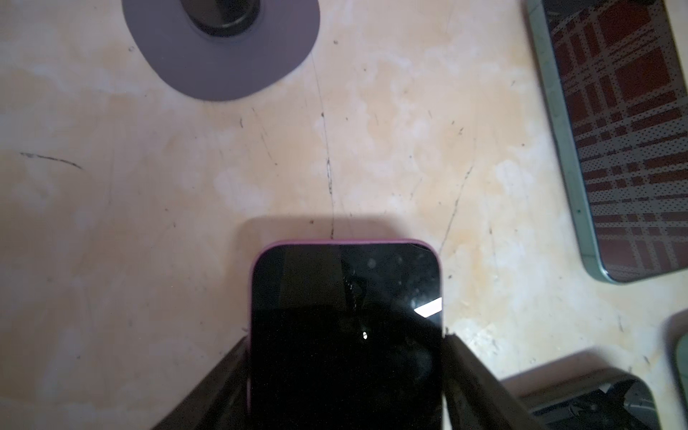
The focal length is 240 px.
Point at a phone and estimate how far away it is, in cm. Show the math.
Location: (345, 332)
Edges: (248, 334), (441, 335)
Apparent size = sqrt((441 - 248)^2 + (335 - 334)^2) = 193 px
Actual size ≈ 6.7 cm
Distance from the camera = focal length * actual size / apparent size = 240 * 6.7 / 193 = 8.3 cm
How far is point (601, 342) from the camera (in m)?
0.12
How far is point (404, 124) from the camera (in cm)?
11.6
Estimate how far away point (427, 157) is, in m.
0.12
